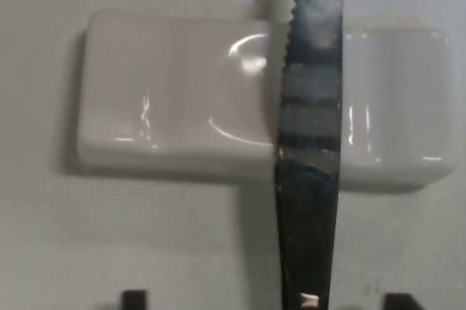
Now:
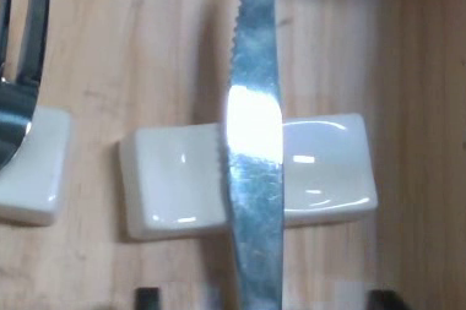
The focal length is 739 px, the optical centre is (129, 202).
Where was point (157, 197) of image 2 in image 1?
out of view
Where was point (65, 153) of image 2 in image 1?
out of view
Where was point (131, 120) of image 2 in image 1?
out of view
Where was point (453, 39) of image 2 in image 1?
out of view
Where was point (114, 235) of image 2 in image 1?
out of view
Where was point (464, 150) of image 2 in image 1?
out of view
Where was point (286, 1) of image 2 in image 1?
out of view
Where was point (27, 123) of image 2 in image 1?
out of view
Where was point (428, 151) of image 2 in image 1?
out of view
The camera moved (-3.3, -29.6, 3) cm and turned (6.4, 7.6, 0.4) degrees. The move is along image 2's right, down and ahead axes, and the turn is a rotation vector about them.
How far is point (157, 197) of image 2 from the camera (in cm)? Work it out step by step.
Same point in image 1: out of view, so can't triangulate
Depth: about 21.4 cm
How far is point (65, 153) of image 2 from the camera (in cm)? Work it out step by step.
Same point in image 1: out of view, so can't triangulate
Depth: about 21.3 cm
